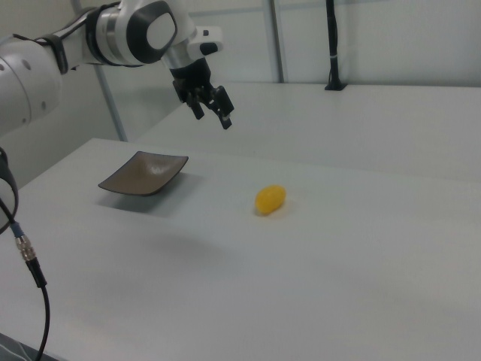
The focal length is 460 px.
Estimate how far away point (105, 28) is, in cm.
76.2
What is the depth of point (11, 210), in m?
0.542
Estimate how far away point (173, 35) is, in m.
0.804
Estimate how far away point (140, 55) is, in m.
0.760
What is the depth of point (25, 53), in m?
0.597
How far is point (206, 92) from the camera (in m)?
0.925
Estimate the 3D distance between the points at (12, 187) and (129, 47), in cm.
31.9
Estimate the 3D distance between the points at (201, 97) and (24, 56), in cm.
40.2
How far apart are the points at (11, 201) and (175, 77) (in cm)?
45.6
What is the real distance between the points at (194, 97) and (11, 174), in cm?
49.2
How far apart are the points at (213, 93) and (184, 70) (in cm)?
7.2
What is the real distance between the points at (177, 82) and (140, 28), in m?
0.184
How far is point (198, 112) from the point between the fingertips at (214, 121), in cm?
4.7
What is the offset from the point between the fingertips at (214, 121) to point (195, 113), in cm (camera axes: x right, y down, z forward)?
-4.3, -1.9, 1.2
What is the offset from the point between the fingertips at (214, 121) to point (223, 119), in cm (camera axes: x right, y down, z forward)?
2.2, 0.2, -5.4
